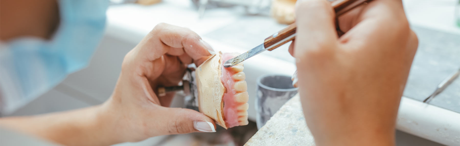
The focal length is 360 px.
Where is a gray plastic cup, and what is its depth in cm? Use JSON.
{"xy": [272, 95], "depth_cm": 37.6}
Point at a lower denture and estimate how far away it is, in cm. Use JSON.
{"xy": [231, 95], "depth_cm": 30.1}
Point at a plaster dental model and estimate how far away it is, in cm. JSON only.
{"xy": [222, 91], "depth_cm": 29.8}
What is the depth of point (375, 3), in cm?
23.4
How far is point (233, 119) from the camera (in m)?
0.312
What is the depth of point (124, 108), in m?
0.361
